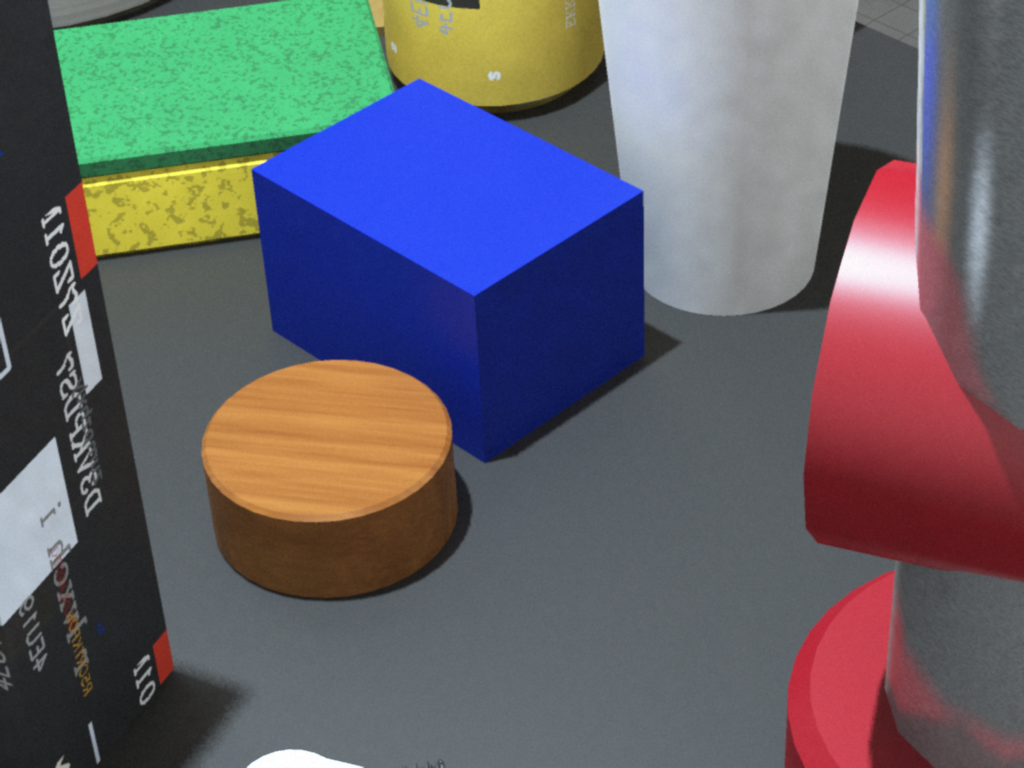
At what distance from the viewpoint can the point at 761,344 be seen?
0.56m

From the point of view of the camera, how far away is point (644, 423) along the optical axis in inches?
21.33

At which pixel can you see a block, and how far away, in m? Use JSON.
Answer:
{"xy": [455, 260], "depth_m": 0.513}

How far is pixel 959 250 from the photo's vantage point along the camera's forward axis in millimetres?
328

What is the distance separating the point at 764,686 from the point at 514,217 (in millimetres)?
125

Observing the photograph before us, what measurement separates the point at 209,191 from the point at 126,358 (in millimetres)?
54

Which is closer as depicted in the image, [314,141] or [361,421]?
[361,421]

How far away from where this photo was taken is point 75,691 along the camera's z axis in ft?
1.47

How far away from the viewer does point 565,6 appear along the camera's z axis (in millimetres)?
633

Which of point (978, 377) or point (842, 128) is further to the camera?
point (842, 128)

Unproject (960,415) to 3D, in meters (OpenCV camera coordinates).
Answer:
(0.069, 0.005, 0.350)

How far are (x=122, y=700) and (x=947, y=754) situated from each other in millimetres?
168

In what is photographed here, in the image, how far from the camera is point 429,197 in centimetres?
53.4

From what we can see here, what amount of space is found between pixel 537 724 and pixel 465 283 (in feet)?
0.33

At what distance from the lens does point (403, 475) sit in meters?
0.49

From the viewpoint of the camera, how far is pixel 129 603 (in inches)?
18.10

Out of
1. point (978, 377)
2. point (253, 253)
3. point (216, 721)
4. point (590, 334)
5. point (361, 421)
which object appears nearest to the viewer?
point (978, 377)

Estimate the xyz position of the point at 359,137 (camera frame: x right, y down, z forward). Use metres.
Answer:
(-0.037, -0.060, 0.555)
